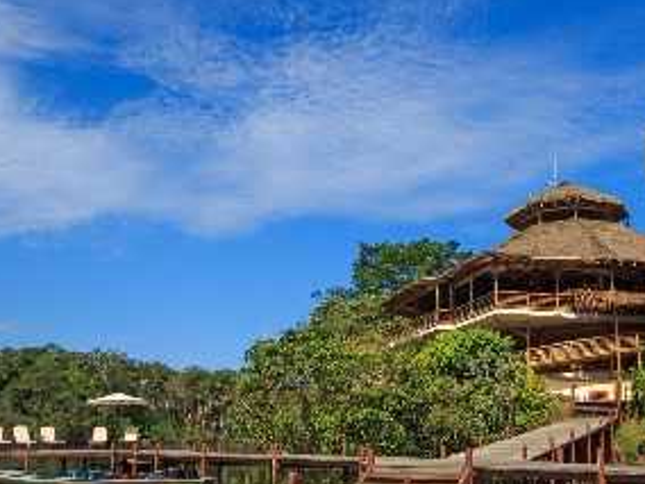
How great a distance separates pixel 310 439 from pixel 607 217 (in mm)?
19770

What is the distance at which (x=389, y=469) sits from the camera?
20.7 m

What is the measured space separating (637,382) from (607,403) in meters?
2.07

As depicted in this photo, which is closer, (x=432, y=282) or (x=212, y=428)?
(x=432, y=282)

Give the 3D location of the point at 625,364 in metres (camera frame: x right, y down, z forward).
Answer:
(12.02, 4.88, 32.36)

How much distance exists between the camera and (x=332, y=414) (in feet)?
90.3

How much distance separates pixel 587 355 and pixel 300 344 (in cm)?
1094

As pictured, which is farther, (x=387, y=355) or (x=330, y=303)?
(x=330, y=303)

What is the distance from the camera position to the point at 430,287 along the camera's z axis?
37.9m

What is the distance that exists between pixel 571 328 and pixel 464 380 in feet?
28.3

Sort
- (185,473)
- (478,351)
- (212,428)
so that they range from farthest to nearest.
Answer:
(212,428)
(185,473)
(478,351)

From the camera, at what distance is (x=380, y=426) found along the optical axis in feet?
86.6

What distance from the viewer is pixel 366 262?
5920 cm

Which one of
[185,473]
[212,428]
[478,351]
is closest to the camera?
[478,351]

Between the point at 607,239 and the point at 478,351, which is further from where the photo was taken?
the point at 607,239

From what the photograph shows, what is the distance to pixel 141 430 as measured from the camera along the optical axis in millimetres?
50282

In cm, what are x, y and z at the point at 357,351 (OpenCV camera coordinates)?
(124, 384, 2872)

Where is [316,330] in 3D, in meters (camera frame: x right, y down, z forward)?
(-0.20, 3.47, 31.95)

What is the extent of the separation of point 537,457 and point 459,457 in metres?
1.89

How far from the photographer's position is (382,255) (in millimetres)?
58135

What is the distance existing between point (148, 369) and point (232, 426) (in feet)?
111

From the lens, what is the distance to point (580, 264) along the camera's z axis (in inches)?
1295

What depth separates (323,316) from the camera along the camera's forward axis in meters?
33.8
